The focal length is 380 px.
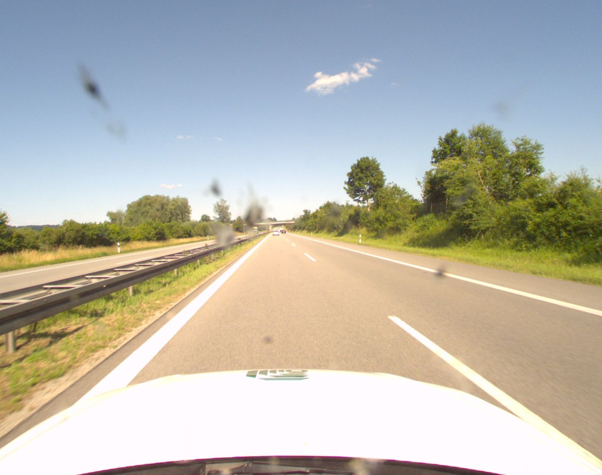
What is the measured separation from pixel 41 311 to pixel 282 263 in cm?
1272

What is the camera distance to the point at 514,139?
93.0 ft

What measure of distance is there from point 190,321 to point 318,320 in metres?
2.17

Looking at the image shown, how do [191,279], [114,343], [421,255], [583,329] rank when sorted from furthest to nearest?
[421,255], [191,279], [583,329], [114,343]

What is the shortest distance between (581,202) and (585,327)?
44.0 feet

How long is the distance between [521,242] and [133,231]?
61394 millimetres

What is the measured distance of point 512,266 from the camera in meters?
14.7

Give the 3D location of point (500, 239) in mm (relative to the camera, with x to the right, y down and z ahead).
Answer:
(10836, 71, 21672)

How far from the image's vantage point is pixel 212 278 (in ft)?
38.4

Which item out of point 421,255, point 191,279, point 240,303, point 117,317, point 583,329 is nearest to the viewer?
point 583,329

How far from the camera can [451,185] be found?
24.9 m

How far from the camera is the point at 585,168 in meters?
21.3

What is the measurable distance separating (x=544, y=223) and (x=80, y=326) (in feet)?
62.8

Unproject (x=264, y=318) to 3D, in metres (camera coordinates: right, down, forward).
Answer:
(-0.65, 1.36, 6.43)

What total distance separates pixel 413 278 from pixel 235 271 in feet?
20.1

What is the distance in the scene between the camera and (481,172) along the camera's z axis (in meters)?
29.5

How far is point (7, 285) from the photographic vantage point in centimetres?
1222

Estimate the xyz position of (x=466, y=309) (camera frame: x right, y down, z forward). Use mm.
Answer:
(3018, 1296, 7268)

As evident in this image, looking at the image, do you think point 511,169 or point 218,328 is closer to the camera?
point 218,328

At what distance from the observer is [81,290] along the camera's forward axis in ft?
18.3

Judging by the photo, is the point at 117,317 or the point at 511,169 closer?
the point at 117,317

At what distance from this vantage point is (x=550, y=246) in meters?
17.3

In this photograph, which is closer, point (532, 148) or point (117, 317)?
point (117, 317)
